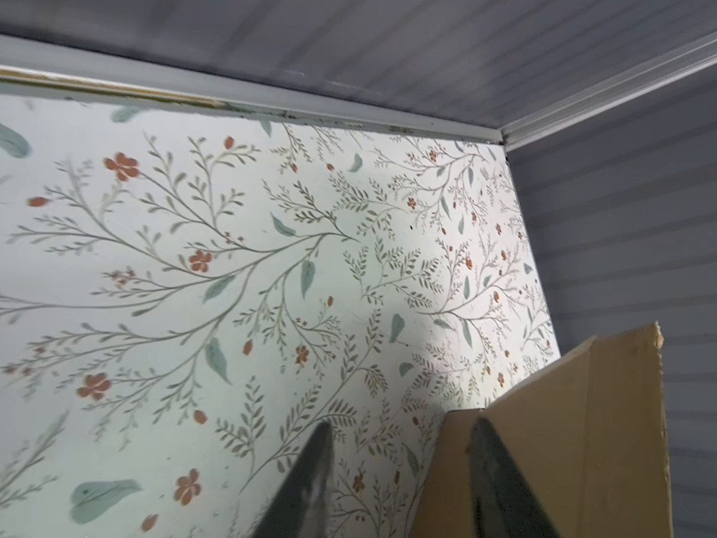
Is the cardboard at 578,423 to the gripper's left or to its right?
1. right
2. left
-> 1
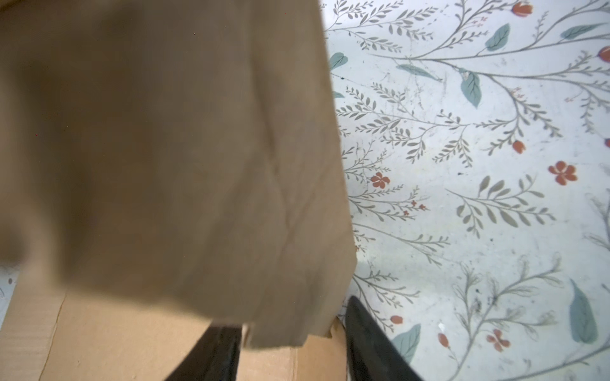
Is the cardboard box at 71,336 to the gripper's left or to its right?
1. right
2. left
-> 2
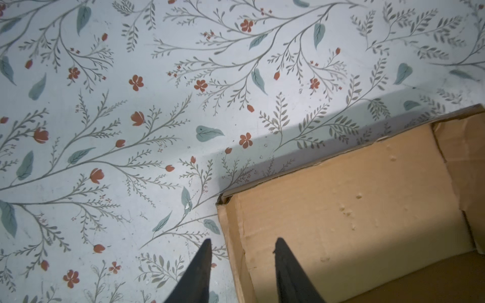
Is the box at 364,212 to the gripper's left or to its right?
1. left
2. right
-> 2
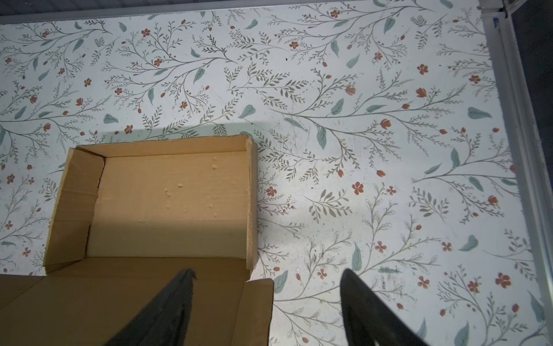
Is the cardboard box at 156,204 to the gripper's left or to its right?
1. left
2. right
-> 1
